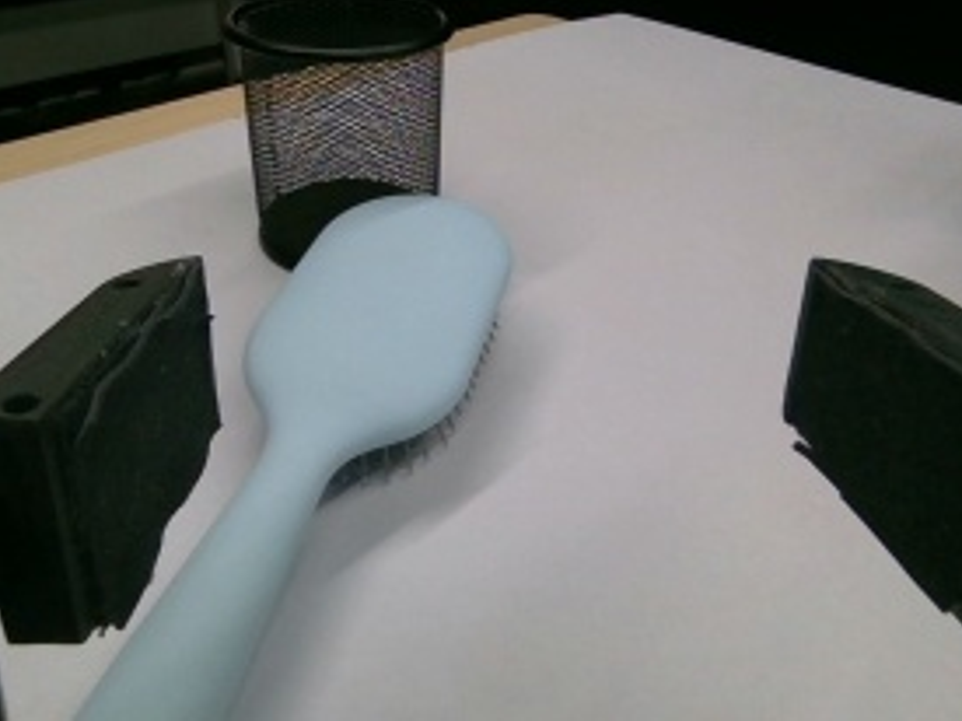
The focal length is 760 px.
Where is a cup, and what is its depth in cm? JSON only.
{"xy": [337, 47], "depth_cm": 28.5}
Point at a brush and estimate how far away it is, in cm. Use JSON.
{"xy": [376, 327], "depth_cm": 23.6}
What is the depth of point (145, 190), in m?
0.384
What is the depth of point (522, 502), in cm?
23.2
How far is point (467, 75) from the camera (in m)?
0.535
